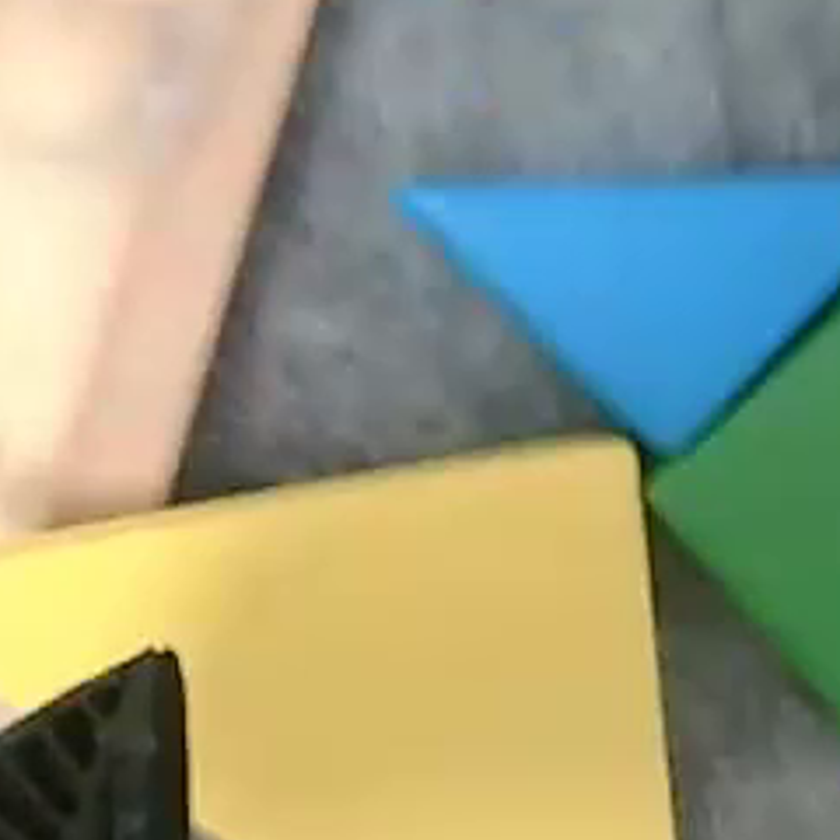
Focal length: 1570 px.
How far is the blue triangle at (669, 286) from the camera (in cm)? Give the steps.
True size ≈ 2.4 cm
Opposite edges: (666, 178), (674, 451)
Apparent size = √((674 − 666)² + (451 − 178)²) = 273 px
Distance from the camera = focal length × true size / apparent size = 1570 × 2.4 / 273 = 13.8 cm
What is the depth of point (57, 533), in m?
0.145
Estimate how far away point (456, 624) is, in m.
0.142
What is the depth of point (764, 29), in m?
0.148
